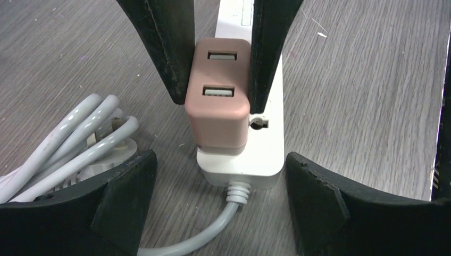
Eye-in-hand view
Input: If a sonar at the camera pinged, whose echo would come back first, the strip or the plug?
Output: the plug
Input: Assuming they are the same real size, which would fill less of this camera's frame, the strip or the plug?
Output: the strip
